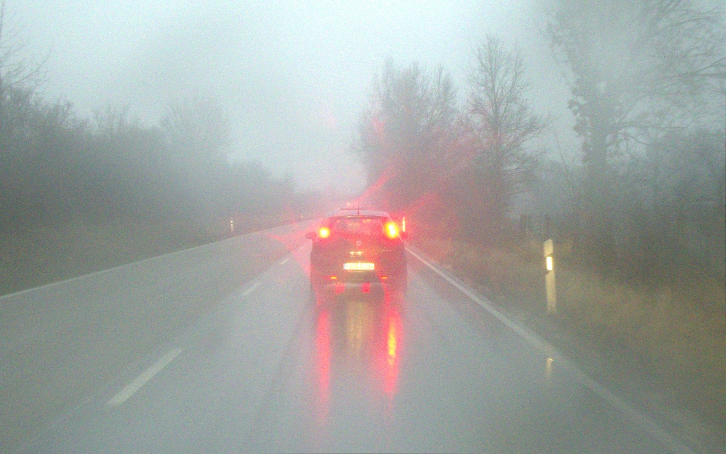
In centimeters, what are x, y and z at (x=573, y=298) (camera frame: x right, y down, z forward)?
(302, 107, 1842)

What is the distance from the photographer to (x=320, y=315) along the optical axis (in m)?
21.2

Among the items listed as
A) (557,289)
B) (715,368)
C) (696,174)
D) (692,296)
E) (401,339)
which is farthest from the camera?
(696,174)

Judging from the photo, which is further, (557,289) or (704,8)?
(704,8)

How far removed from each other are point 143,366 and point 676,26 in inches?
732

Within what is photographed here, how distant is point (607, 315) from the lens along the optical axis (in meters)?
16.1

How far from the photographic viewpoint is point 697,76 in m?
25.4

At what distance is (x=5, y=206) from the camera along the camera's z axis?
3851 cm

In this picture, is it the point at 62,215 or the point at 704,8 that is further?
the point at 62,215

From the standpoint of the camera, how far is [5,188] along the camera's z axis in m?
37.9

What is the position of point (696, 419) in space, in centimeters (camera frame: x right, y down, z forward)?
(256, 149, 989)

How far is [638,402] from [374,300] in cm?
1088

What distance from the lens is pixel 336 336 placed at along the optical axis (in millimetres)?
21323

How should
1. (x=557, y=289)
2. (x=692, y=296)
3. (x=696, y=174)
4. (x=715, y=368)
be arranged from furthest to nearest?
1. (x=696, y=174)
2. (x=692, y=296)
3. (x=557, y=289)
4. (x=715, y=368)

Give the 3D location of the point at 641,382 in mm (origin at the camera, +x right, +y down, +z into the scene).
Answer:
(2565, 1454, 11845)

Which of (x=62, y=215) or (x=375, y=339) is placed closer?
(x=375, y=339)

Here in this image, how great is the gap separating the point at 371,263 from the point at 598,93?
939cm

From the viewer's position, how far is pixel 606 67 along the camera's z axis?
1125 inches

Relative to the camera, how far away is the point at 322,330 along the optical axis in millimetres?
21177

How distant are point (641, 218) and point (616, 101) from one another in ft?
8.62

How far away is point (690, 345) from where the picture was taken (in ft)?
43.7

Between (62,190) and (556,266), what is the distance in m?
28.9

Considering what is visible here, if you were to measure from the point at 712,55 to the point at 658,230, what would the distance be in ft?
12.4
